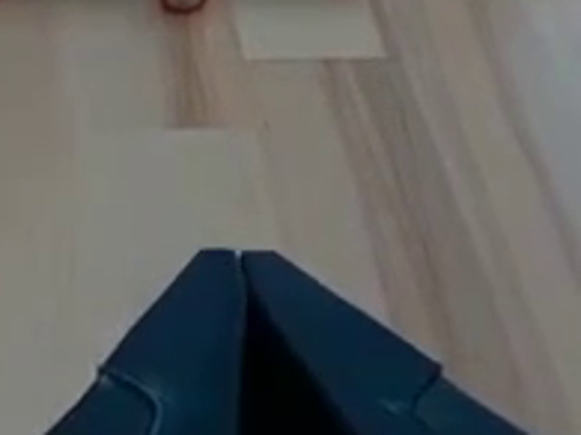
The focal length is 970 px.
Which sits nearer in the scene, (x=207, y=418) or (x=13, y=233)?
(x=207, y=418)

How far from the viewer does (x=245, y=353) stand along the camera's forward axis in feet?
0.274

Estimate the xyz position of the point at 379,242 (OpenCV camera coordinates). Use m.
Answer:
(0.020, 0.006, 0.240)

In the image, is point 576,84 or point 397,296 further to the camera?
point 576,84

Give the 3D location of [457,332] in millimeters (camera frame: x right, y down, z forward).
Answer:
(36, 25, 229)

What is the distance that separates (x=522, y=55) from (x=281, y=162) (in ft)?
0.287

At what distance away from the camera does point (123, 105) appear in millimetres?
251

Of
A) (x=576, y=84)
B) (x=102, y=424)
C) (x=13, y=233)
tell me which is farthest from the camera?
(x=576, y=84)

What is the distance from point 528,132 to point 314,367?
0.207m

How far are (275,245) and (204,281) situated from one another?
138 millimetres

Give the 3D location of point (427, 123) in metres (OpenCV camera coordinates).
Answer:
(0.035, -0.026, 0.267)

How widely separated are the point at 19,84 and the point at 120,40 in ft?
0.109

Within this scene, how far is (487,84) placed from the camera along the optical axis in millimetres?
280

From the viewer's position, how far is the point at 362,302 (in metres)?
0.228

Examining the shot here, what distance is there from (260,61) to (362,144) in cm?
3.8

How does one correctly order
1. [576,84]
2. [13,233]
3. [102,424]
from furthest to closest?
1. [576,84]
2. [13,233]
3. [102,424]

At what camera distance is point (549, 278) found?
243 mm

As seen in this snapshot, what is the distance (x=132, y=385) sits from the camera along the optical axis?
0.237 feet

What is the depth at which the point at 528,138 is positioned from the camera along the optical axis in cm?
27.1

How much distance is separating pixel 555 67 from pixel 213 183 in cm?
11.3

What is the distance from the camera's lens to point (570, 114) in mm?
280

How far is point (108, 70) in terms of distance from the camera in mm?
258
